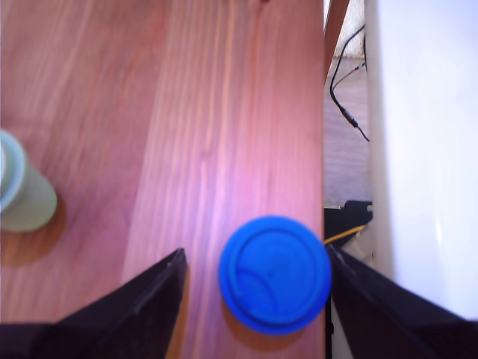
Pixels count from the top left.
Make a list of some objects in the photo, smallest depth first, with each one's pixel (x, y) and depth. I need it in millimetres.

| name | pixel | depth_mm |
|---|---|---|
| blue bottle cap | [275, 275] | 105 |
| black cable | [345, 113] | 1030 |

